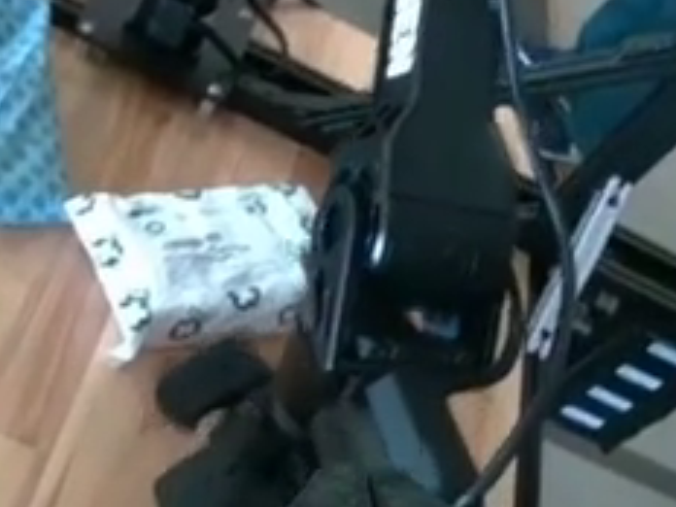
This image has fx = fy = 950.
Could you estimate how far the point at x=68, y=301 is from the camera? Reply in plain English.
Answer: Its depth is about 0.607 m.
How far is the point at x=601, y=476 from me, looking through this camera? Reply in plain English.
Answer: 1.894 m.
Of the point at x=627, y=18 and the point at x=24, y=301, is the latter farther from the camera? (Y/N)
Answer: N
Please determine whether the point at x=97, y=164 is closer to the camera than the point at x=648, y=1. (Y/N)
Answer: Y
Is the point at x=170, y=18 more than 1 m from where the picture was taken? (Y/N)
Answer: N
